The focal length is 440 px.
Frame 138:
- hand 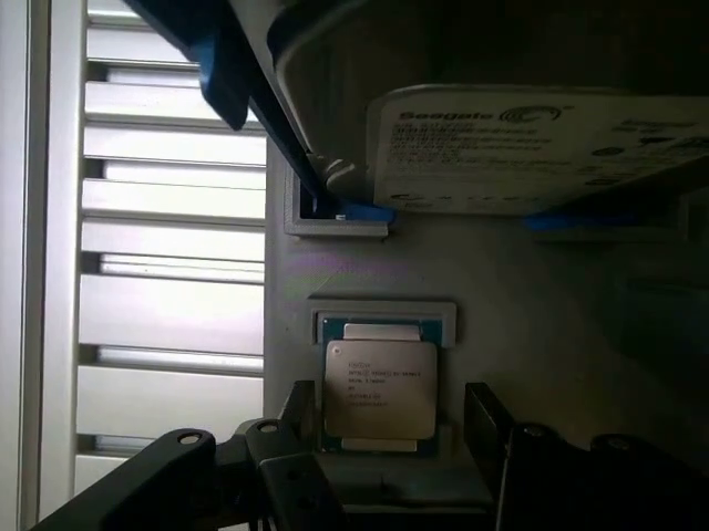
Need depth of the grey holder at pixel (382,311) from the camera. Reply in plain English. I'd say 0.166 metres.
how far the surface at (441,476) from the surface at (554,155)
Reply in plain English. approx 0.145 metres
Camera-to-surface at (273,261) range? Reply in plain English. Approximately 0.177 metres.
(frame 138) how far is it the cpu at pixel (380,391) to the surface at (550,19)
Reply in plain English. Around 0.141 metres, point to point.
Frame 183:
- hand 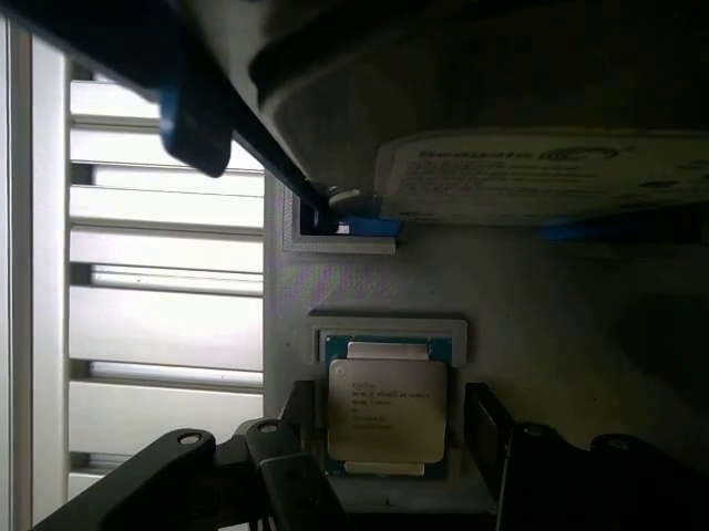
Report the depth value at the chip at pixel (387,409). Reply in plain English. Looks like 0.154 metres.
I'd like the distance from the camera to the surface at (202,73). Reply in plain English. 0.035 metres.
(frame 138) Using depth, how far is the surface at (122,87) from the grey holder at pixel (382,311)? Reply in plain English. Around 0.142 metres, point to point.
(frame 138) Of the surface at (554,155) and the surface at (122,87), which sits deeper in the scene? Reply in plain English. The surface at (122,87) is more distant.
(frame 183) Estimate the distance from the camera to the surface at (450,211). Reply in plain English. About 0.114 metres.
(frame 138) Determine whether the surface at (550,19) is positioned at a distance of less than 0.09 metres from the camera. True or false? True
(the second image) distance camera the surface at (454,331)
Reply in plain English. It's 0.155 metres away.
